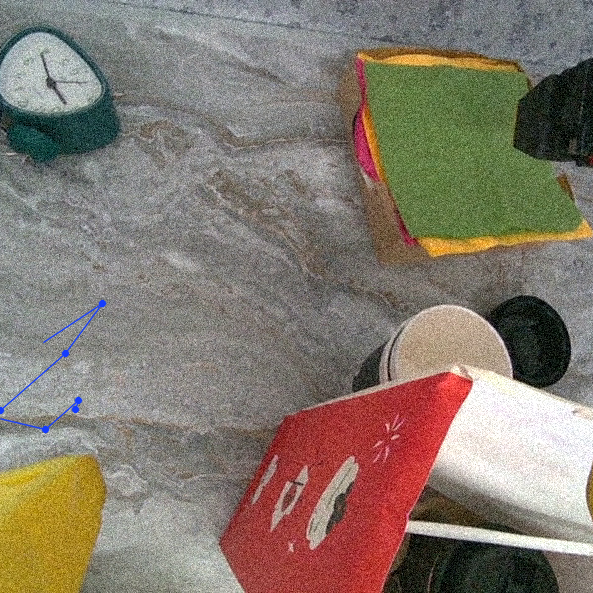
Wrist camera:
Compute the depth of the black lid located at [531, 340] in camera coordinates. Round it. approximately 19 inches
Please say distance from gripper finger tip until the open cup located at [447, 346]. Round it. approximately 10 inches
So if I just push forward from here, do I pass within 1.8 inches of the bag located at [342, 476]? nope
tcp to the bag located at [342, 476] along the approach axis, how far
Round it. approximately 3 inches
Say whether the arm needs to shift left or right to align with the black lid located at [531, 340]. right
